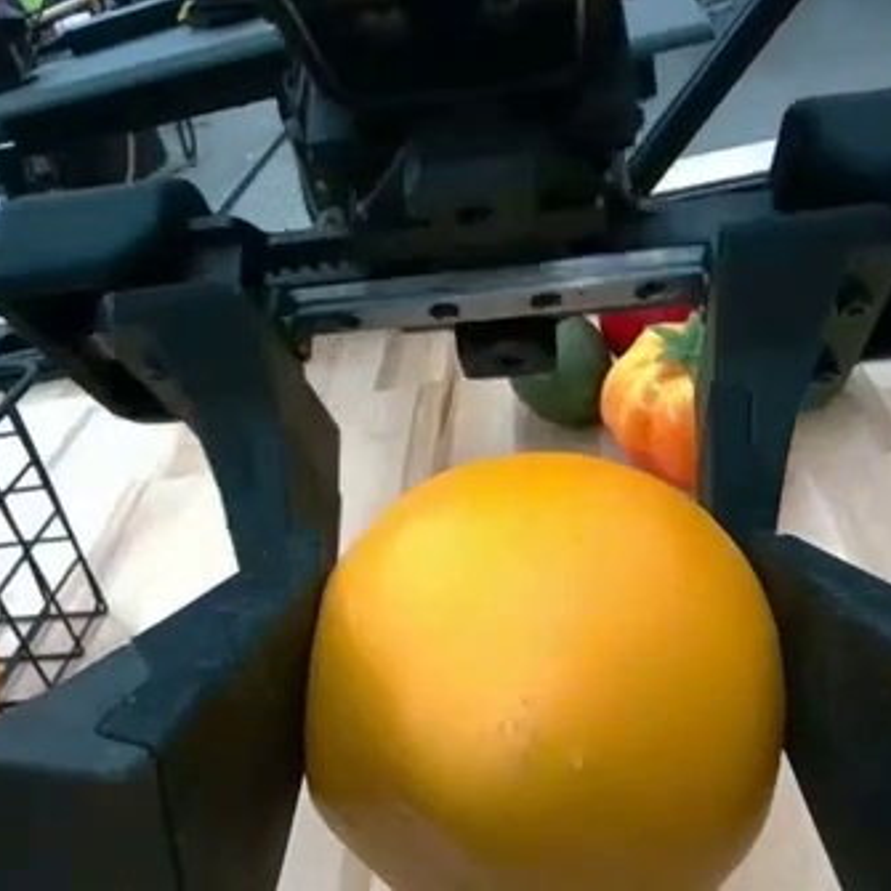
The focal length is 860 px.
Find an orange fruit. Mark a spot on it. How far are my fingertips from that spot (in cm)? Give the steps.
Where the fingertips would meet: at (542, 570), depth ≈ 11.0 cm
Orange fruit: at (546, 692), depth ≈ 7.5 cm
Ahead = object depth - fingertip depth = 7.5 - 11.0 = -3.5 cm
Right of the fingertips ≈ -0.3 cm
Down from the fingertips ≈ 0.5 cm
Straight-line distance = √(ahead² + right² + down²) = √((-3.5)² + (-0.3)² + 0.5²) = 3.5 cm
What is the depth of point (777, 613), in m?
0.096
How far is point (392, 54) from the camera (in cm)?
14.5
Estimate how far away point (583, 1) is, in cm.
13.5
